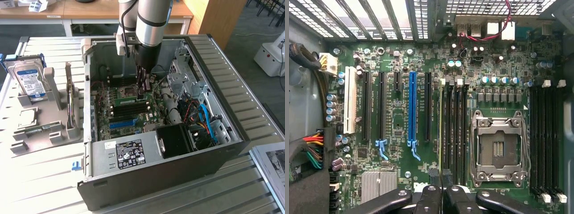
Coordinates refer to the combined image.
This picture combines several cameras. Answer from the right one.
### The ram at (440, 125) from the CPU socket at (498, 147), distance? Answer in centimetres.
about 8.3 cm

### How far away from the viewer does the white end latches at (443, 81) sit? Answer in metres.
about 0.221 m

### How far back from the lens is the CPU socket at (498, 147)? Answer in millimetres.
about 234 mm

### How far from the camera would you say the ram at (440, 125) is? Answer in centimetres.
about 23.4 cm

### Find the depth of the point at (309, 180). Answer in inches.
about 6.9 in

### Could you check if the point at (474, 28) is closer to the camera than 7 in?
no

